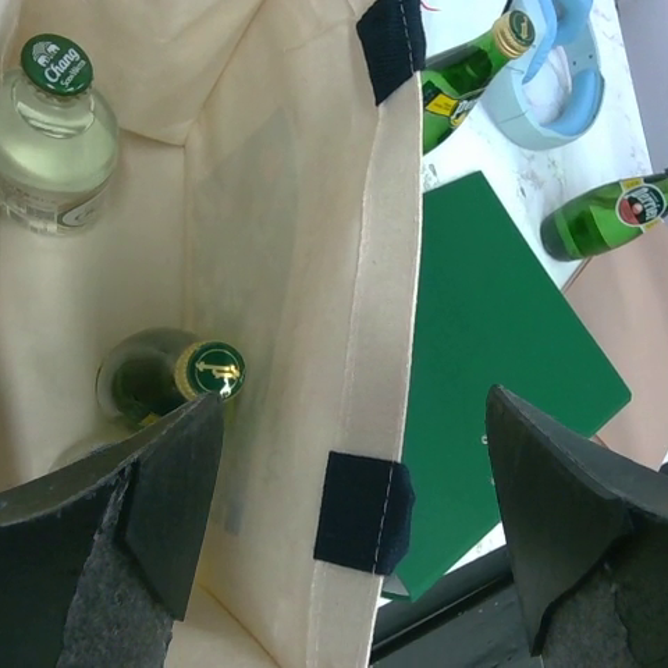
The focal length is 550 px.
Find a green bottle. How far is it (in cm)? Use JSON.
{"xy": [459, 73], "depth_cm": 39.7}
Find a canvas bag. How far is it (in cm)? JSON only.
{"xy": [259, 228], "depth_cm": 33.2}
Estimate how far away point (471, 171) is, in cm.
58.1
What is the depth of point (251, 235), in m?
0.340
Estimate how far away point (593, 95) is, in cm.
64.6
